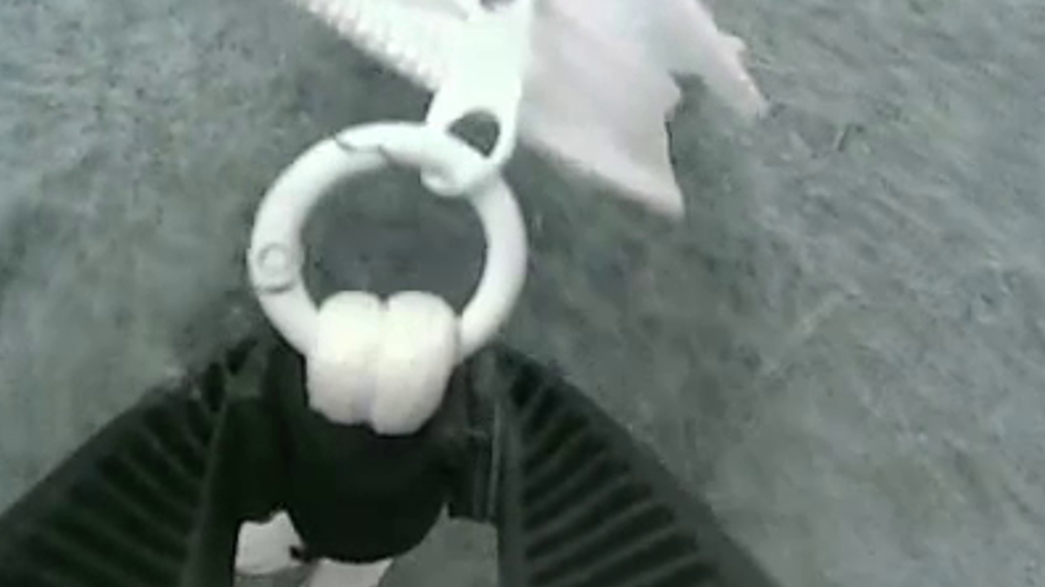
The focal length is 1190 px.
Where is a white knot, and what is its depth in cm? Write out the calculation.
Location: (382, 358)
Edge pixels: (308, 361), (453, 366)
Apparent span = sqrt((453 - 308)^2 + (366 - 361)^2) = 145 px
Physical span ≈ 1.4 cm
Depth = focal length * physical span / apparent span = 1190 * 1.4 / 145 = 11.5 cm
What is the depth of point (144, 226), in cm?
25.8
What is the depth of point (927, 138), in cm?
36.8
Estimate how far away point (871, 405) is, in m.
0.308
